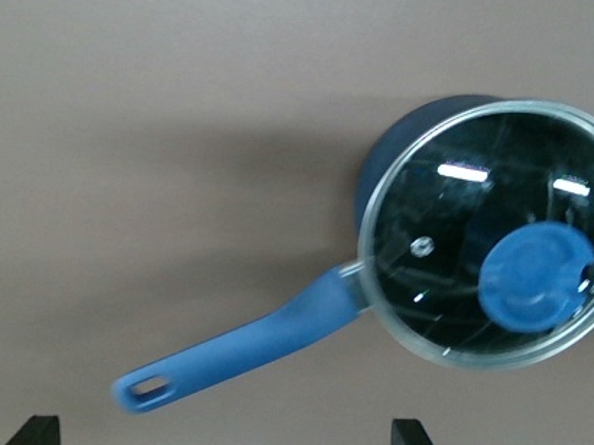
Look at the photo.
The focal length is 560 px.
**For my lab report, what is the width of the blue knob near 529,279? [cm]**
5.1 centimeters

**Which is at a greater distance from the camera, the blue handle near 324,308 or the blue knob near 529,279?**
The blue handle is further away.

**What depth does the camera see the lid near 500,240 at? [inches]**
The camera is 12.7 inches from the lid near 500,240.

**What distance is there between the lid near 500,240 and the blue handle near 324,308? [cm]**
My estimate is 11.1 centimeters.

